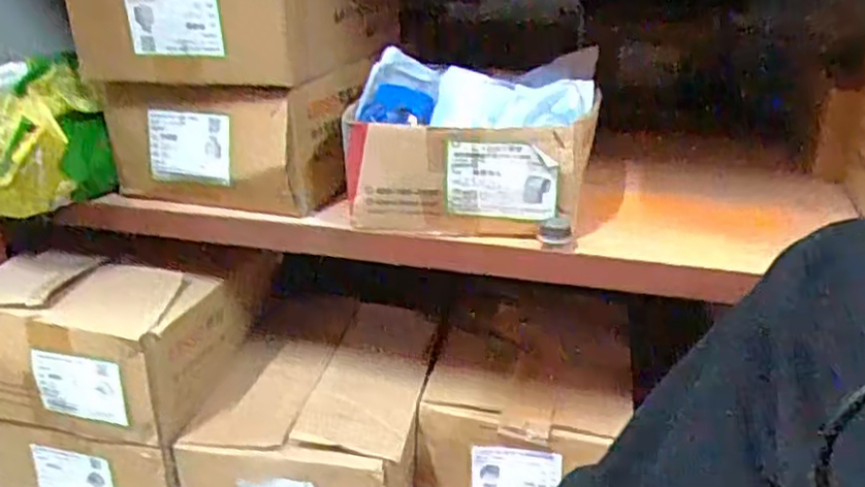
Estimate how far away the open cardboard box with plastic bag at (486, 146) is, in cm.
66.6
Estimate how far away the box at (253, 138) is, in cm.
73.9
